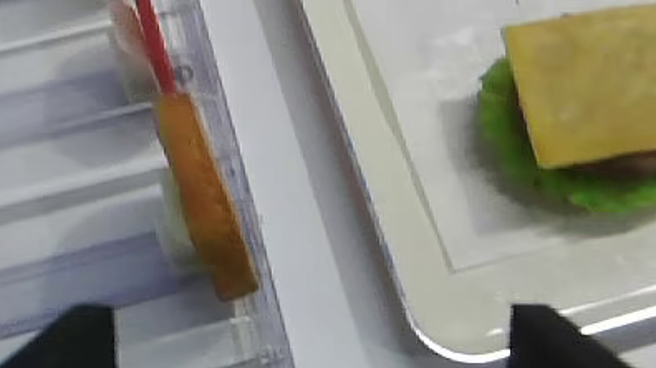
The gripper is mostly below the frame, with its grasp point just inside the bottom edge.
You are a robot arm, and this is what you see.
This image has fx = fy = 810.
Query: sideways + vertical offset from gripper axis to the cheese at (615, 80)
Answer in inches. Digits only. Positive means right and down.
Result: [5.9, 1.2]
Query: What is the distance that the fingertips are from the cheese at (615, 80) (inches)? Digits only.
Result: 12.5
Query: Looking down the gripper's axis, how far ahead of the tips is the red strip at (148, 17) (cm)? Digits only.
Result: 30.8
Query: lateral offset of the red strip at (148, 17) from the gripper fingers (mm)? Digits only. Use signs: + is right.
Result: -79
